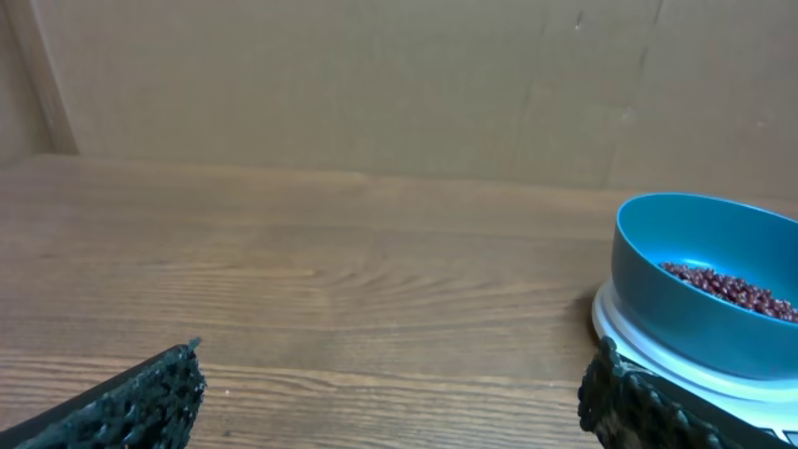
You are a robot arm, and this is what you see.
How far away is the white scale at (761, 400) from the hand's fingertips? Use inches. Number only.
11.8

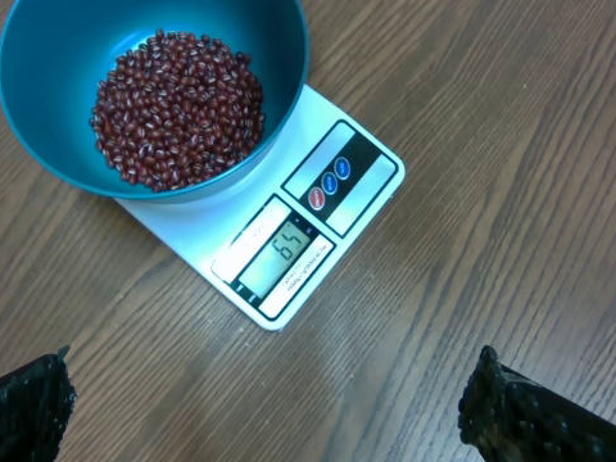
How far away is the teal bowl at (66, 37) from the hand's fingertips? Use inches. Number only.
10.3

